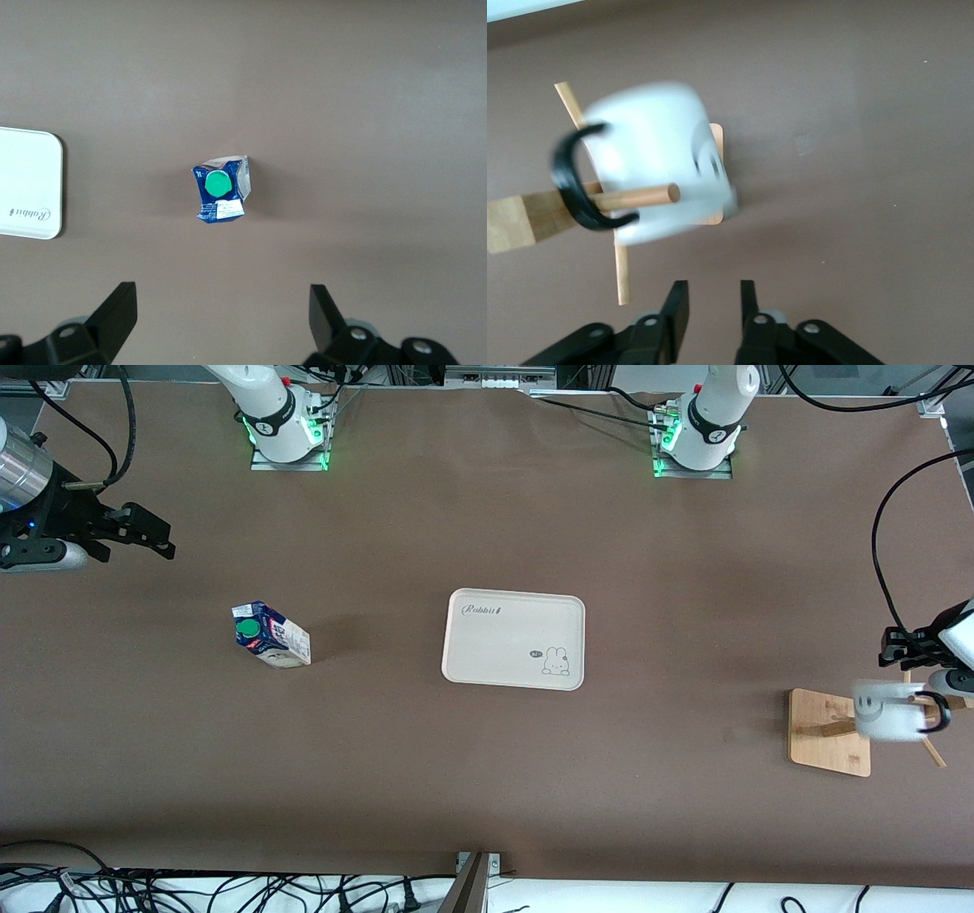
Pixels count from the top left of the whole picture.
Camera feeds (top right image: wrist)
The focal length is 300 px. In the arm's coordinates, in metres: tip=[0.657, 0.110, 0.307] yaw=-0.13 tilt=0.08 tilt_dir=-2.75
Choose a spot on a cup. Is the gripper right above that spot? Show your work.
Cup: at (650, 163)
Going straight down, the gripper lands at: (740, 199)
Error right in the picture ≈ -0.037 m
Error up in the picture ≈ 0.074 m
Picture right, in the arm's axes = (cos(yaw), sin(yaw)) = (cos(-0.13), sin(-0.13)) = (0.992, -0.130)
Picture up, in the arm's axes = (-sin(yaw), cos(yaw)) = (0.130, 0.992)
Move = error right · picture right + error up · picture up = -0.037 · (0.992, -0.130) + 0.074 · (0.130, 0.992) = (-0.027, 0.078) m
Goal = tip + move = (0.657, 0.110) + (-0.027, 0.078) = (0.630, 0.188) m
Distance to move = √((-0.027)² + 0.078²) = 0.083 m
Lined up (within 0.02 m)? 0.083 ≥ 0.02, so no
